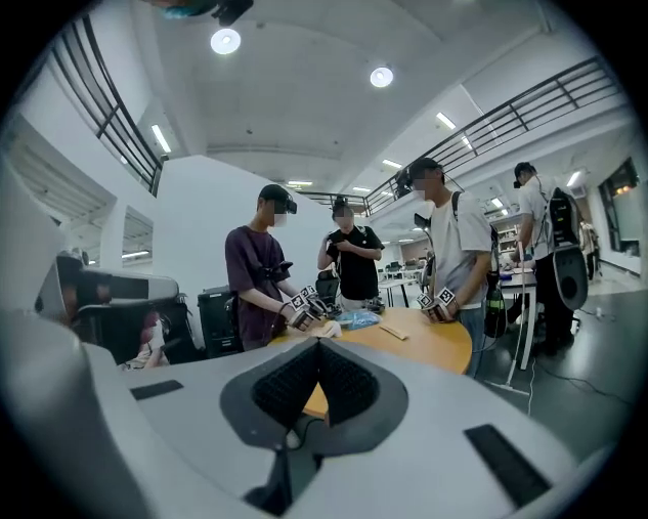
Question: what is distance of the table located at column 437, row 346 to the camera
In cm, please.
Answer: 45.1 cm.

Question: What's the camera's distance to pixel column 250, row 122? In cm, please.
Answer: 292.4 cm.

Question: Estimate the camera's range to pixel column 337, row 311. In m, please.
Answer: 1.019 m.

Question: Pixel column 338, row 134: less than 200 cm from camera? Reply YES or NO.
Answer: NO.

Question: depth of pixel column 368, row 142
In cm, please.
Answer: 382.2 cm.

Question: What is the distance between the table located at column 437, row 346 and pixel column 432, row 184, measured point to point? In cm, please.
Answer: 77.5 cm.

